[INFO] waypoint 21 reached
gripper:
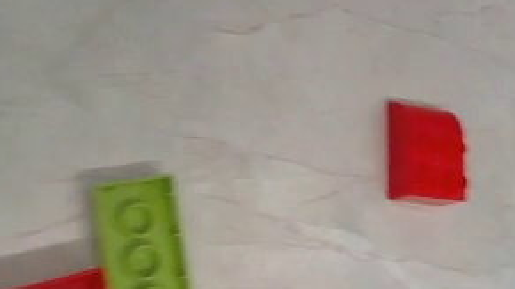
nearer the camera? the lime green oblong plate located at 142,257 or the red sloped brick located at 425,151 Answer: The lime green oblong plate
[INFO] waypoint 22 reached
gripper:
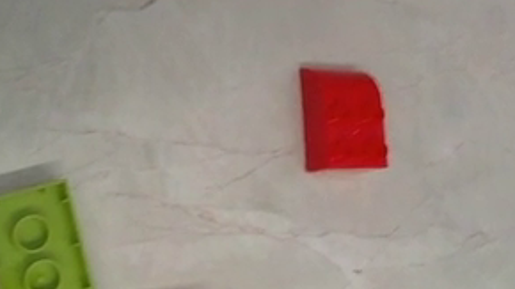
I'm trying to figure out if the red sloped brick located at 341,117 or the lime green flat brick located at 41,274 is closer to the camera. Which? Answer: The lime green flat brick
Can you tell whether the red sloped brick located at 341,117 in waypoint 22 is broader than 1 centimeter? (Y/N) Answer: Y
